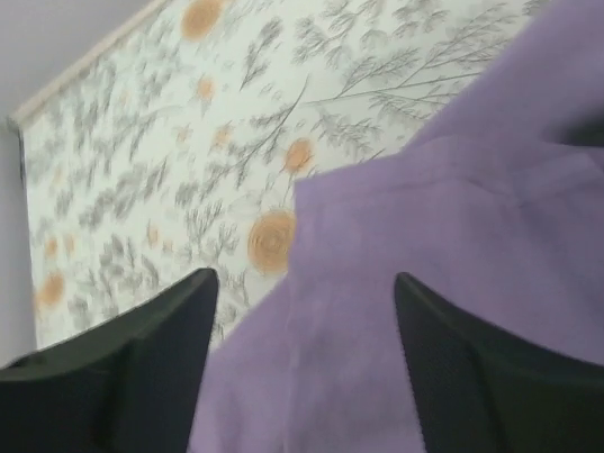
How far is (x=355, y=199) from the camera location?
0.248 meters

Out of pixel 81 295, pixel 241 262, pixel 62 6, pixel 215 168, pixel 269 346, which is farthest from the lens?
pixel 62 6

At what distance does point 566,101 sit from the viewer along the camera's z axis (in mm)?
202

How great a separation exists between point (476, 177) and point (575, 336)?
0.269 ft

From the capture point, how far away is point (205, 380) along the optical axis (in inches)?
10.90

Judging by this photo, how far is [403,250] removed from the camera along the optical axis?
0.227 metres

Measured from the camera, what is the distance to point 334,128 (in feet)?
0.877

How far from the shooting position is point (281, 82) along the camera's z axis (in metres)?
0.295

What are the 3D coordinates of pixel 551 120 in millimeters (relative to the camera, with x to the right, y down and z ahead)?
(116, -49, 203)

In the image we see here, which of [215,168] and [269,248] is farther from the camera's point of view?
[215,168]

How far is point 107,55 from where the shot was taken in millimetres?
403

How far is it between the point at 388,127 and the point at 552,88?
0.272 ft

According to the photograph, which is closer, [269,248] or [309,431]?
[309,431]

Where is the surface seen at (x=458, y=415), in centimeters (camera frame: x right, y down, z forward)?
(3.1, 3.7, 8.5)

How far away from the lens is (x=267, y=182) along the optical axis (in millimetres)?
284

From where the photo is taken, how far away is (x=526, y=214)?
198 millimetres

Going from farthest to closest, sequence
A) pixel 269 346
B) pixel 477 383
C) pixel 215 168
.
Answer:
1. pixel 215 168
2. pixel 269 346
3. pixel 477 383

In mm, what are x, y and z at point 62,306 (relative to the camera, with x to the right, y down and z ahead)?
(-197, 66, 362)

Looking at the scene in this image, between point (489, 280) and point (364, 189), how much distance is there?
0.082m

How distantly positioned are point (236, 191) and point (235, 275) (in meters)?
0.056

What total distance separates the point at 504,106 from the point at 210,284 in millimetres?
165

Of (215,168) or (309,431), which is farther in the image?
(215,168)

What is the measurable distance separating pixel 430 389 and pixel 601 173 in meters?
0.140
